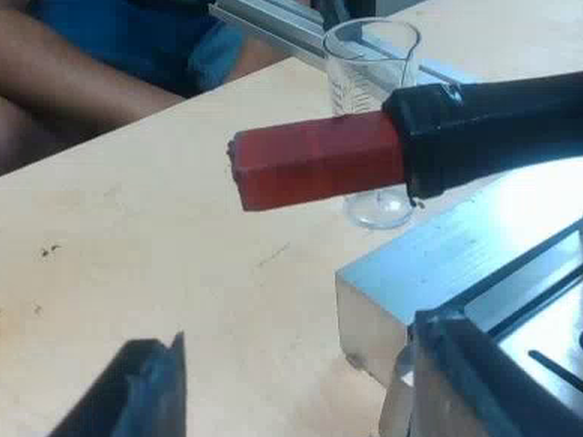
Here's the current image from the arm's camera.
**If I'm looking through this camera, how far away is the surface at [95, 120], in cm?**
The depth is 82.2 cm.

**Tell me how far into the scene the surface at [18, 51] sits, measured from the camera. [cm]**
Somewhere near 82.0 cm.

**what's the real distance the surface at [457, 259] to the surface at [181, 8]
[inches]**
About 23.4 in.

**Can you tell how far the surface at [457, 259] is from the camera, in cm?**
I'd estimate 43.0 cm.

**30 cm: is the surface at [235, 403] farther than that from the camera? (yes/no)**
Yes

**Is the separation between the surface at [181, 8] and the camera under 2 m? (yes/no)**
Yes

